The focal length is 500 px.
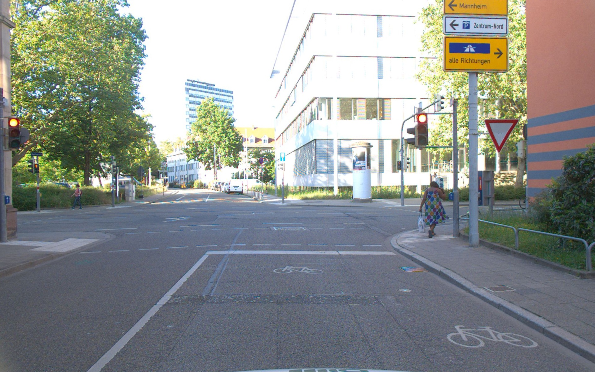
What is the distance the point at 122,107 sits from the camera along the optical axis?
35.9 metres

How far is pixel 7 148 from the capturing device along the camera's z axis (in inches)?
541

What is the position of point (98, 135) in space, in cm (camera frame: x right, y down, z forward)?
(-1704, -382, 4177)

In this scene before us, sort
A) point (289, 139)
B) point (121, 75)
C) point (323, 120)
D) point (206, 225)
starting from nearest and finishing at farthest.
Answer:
point (206, 225) < point (121, 75) < point (323, 120) < point (289, 139)

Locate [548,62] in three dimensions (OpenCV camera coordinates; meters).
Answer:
(7.97, -3.72, 16.18)

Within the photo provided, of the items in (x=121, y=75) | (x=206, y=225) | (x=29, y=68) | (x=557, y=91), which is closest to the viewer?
(x=557, y=91)

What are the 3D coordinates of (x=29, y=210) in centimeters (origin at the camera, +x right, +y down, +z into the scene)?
(-1756, 169, 3218)

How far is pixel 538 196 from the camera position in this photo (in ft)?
38.4

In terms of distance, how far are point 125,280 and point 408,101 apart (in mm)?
43074

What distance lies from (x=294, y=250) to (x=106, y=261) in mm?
4093

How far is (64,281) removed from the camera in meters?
8.62

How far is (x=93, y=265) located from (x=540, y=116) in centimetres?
1427

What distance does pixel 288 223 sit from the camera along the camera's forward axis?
18569mm

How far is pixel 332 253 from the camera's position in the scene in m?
11.1

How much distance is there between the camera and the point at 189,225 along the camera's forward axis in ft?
59.6

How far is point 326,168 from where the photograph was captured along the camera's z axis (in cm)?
4725

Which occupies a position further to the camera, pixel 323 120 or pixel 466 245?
pixel 323 120

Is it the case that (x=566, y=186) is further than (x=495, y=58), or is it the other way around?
(x=495, y=58)

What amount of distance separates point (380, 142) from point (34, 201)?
29688 millimetres

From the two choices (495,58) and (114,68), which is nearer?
(495,58)

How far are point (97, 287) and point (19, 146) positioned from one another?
25.0 feet

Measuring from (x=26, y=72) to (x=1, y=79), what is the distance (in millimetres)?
16858

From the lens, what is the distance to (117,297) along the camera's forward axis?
7.16 m
